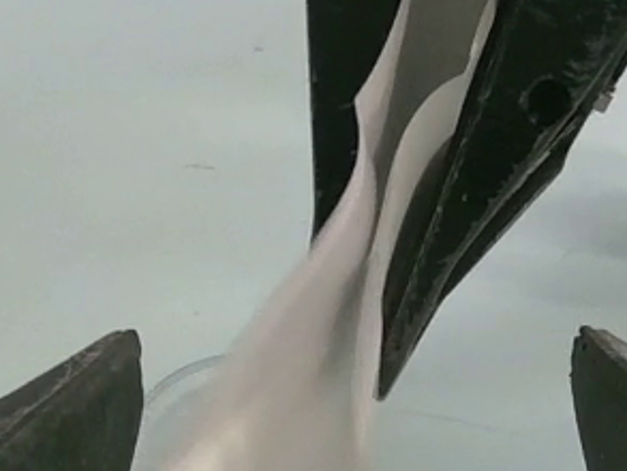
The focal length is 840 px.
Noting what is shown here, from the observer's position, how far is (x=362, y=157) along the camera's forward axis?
0.157 meters

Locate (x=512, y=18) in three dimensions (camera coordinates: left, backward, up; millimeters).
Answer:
(-33, -138, 36)

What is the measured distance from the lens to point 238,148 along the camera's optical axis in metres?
0.721

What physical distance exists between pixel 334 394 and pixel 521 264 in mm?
477

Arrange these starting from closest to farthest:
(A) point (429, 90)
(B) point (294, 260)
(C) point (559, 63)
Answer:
(C) point (559, 63)
(A) point (429, 90)
(B) point (294, 260)

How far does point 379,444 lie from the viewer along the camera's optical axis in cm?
56.0

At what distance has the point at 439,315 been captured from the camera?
1.987 feet

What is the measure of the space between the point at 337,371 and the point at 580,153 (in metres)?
0.553

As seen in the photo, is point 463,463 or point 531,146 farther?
point 463,463

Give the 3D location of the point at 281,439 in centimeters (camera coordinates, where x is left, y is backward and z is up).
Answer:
(0.6, -16.0, -3.9)

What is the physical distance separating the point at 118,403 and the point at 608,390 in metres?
0.079

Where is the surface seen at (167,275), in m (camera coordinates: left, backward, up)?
(0.112, -0.660, -0.031)

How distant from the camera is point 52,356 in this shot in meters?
0.634

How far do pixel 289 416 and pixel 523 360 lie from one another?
0.446 meters

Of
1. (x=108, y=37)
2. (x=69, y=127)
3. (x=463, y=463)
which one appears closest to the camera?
(x=463, y=463)

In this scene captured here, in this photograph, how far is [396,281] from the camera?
17.5 cm

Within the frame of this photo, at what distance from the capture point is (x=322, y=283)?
16.0 cm

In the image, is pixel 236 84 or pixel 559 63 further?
pixel 236 84

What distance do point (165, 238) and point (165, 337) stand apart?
0.291 ft

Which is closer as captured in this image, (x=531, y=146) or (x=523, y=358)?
(x=531, y=146)

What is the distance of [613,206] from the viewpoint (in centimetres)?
63.6

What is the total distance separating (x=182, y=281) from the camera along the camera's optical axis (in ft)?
2.146
